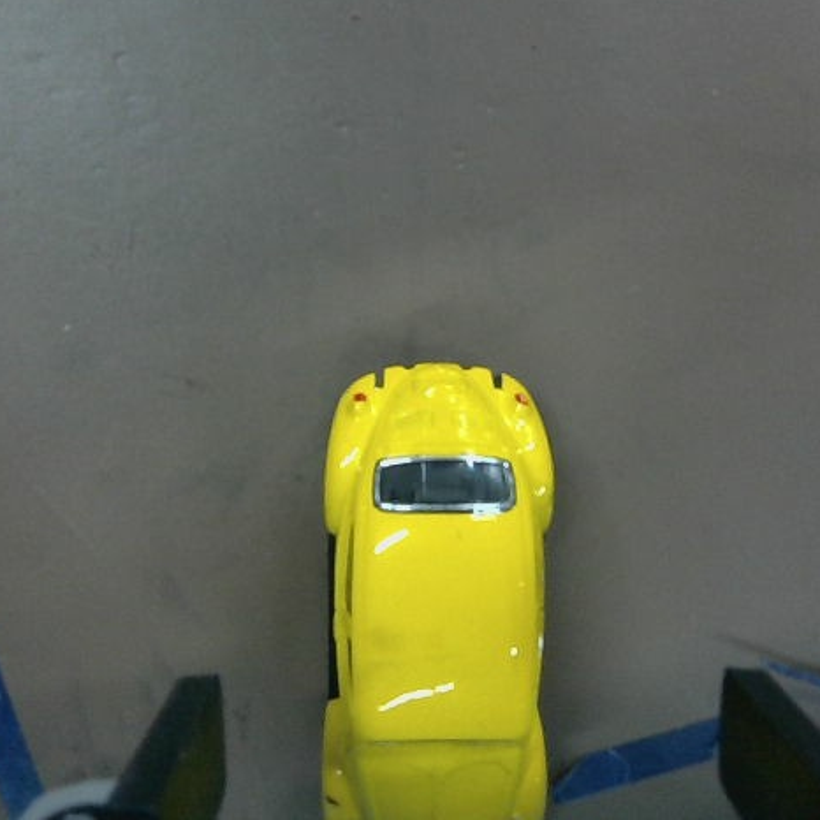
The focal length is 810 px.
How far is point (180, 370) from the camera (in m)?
0.181
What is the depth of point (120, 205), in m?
0.177
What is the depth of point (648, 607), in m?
0.188
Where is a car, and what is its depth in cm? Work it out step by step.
Pixel: (440, 472)
Endpoints: (330, 590), (542, 592)
Span in the image = √((542 − 330)² + (592 − 590)²) = 212 px
True span ≈ 4.0 cm
Distance from the camera = focal length × true span / span in the image = 810 × 4.0 / 212 = 15.3 cm
